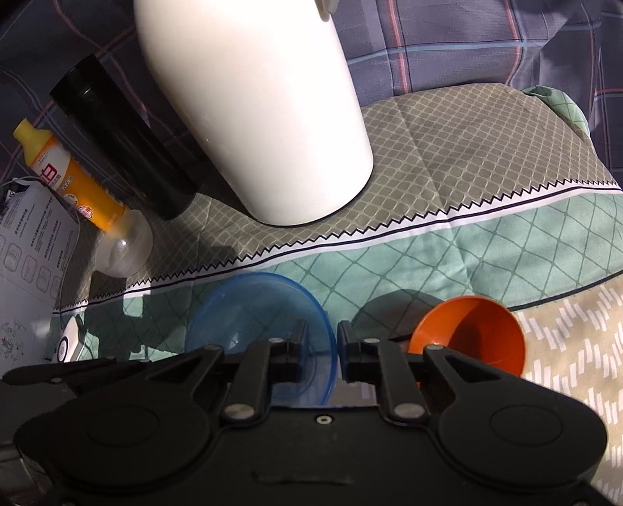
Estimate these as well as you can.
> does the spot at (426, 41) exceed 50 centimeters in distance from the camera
No
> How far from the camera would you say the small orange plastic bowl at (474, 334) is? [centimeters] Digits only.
15.8
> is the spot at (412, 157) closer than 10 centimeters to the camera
No
